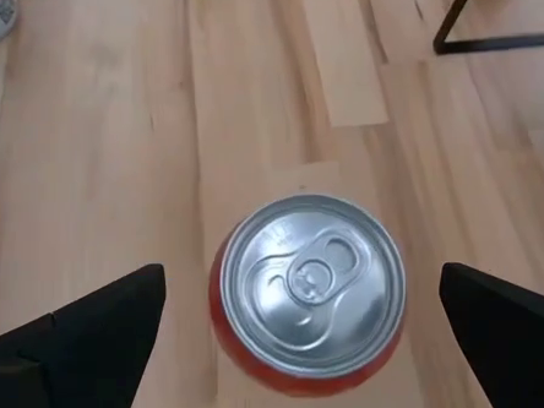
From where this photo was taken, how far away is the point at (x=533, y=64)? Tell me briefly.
The range from the camera to the point at (x=533, y=64) is 30.5cm.

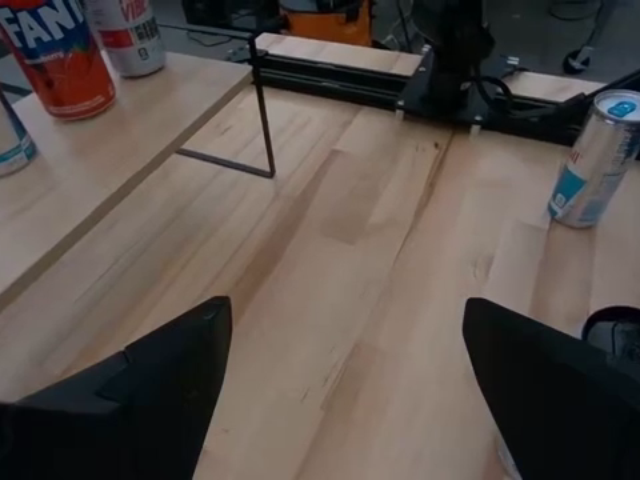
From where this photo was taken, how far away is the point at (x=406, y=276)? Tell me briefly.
The range from the camera to the point at (x=406, y=276) is 44.1cm.

